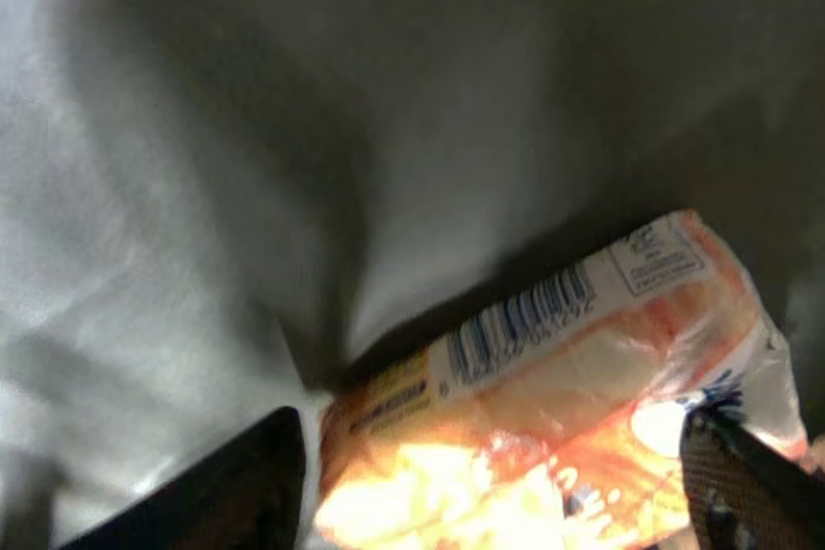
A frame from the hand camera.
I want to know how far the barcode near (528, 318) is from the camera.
roughly 8.7 cm
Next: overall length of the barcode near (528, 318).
roughly 2.5 cm
